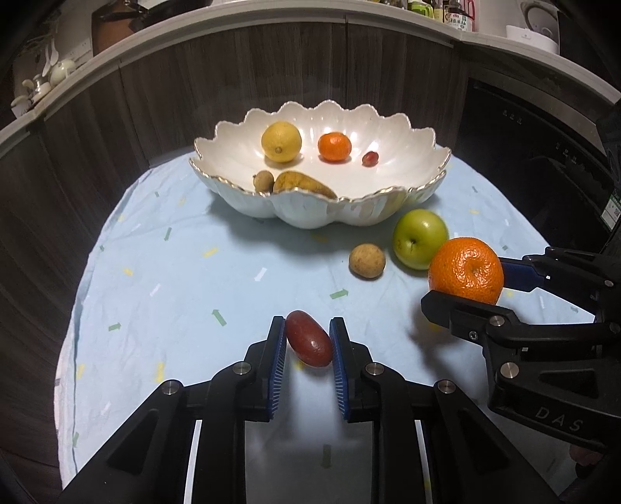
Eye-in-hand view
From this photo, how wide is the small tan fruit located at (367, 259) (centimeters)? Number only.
2.7

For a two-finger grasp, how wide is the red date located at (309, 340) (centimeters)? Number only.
1.7

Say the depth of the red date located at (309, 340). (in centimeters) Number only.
10.7

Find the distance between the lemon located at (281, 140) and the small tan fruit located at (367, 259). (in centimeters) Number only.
18.7

